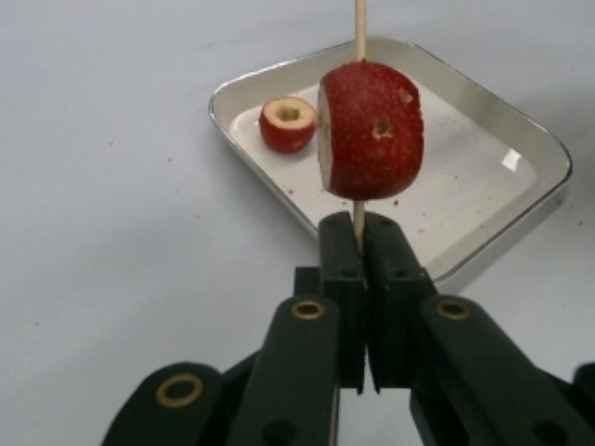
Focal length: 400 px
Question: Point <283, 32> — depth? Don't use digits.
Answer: twenty-nine centimetres

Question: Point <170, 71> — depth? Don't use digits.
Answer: twenty-five centimetres

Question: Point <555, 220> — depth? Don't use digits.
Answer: twenty centimetres

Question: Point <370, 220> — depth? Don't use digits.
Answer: ten centimetres

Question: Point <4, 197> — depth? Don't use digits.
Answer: eighteen centimetres

